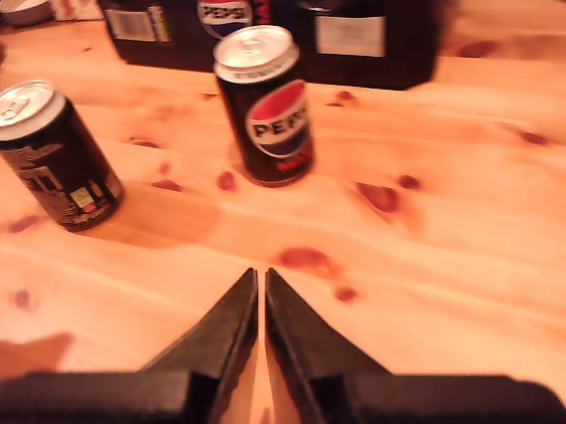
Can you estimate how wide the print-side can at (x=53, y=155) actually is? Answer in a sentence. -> From the image, the width of the print-side can at (x=53, y=155) is estimated at 6.3 cm.
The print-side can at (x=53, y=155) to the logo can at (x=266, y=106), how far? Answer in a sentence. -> A straight line from the print-side can at (x=53, y=155) to the logo can at (x=266, y=106) would be 16.0 cm long.
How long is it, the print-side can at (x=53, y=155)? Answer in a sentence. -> The true length of the print-side can at (x=53, y=155), not its pixel size, is 12.6 cm.
